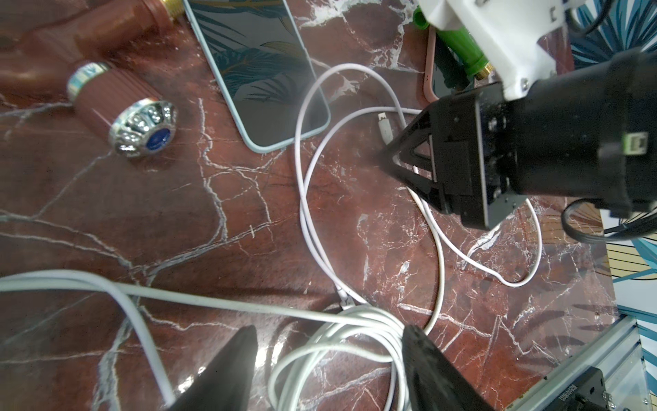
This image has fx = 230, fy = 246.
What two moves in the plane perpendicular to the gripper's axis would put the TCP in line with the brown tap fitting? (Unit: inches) 3.7 in left, 2.9 in up
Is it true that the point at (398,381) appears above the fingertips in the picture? no
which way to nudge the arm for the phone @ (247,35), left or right left
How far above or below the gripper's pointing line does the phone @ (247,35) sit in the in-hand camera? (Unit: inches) 4.6 in up
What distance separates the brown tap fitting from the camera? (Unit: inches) 4.4 in
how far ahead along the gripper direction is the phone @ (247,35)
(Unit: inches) 5.6 in
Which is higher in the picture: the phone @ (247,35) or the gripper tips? the phone @ (247,35)
